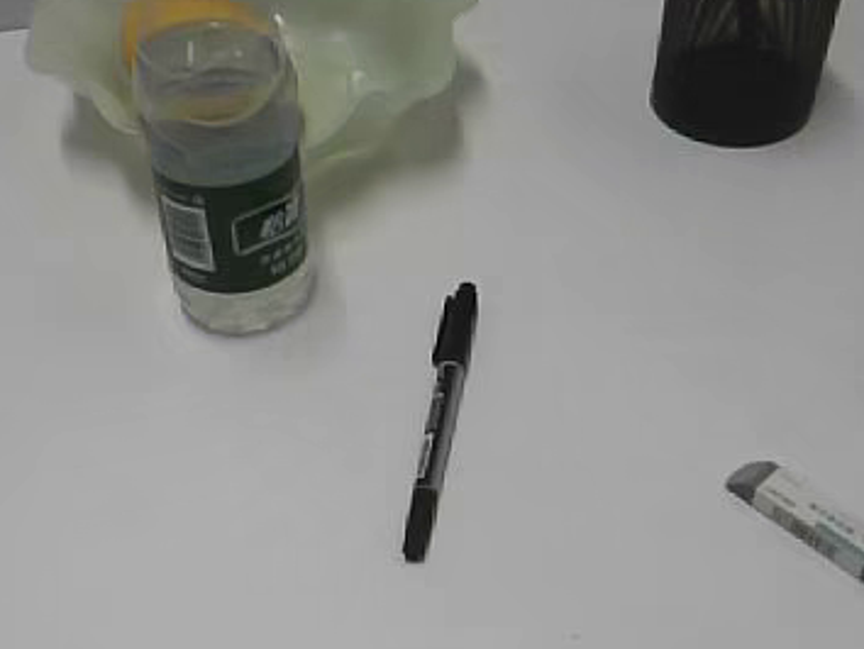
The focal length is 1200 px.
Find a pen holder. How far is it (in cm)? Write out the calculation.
Pixel: (752, 3)
Edge pixels: (665, 15), (829, 41)
Span in pixels = sqrt((829 - 665)^2 + (41 - 15)^2) = 166 px
True span ≈ 7.3 cm
Distance = focal length * true span / span in pixels = 1200 * 7.3 / 166 = 52.8 cm
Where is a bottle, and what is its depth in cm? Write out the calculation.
Pixel: (216, 84)
Edge pixels: (146, 140), (297, 107)
Span in pixels = sqrt((297 - 146)^2 + (140 - 107)^2) = 155 px
True span ≈ 5.7 cm
Distance = focal length * true span / span in pixels = 1200 * 5.7 / 155 = 44.1 cm
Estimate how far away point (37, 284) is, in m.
0.529
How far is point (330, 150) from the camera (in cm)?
55.1
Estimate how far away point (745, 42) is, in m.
0.537
